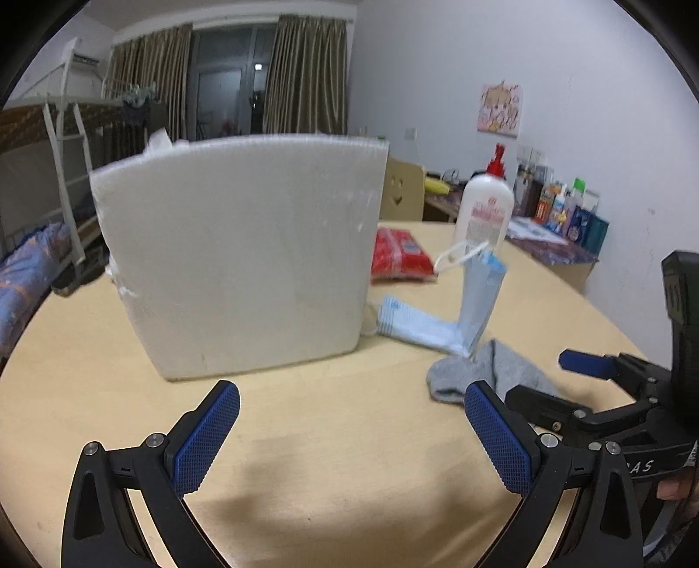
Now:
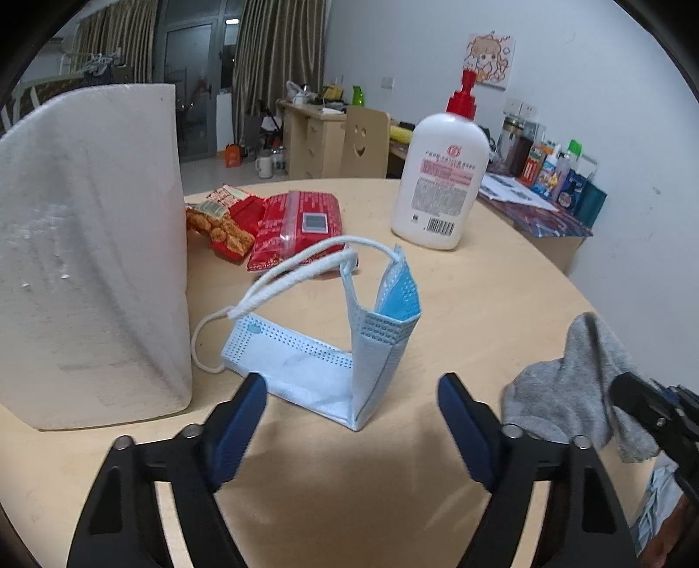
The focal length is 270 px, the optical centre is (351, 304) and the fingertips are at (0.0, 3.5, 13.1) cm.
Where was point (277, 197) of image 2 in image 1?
[376, 231]
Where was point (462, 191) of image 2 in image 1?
[497, 229]
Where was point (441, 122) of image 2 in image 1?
[483, 181]
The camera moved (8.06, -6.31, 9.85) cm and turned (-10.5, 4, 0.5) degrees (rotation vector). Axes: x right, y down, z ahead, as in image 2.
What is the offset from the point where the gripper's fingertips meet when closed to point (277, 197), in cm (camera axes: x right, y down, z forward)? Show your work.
Match in image 1: (376, 231)
Lens distortion: too large to triangulate
Estimated depth: about 25.5 cm
Right of the camera: about -7.6 cm
Down from the camera: about -11.0 cm
From the fingertips = (right, down, depth) - fingertips = (-7.6, -11.0, 25.5) - (0.0, 3.5, 13.1) = (-7.6, -14.5, 12.4) cm
Is that point where the fingertips would close? no
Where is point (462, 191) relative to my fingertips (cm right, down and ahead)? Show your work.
Match in image 1: (497, 229)
Lens distortion: too large to triangulate
Estimated depth: about 22.8 cm
Right of the camera: about 10.7 cm
Down from the camera: about -10.9 cm
From the fingertips = (right, down, depth) - fingertips = (10.7, -10.9, 22.8) - (0.0, 3.5, 13.1) = (10.7, -14.4, 9.7) cm
Is that point where the fingertips would close? no
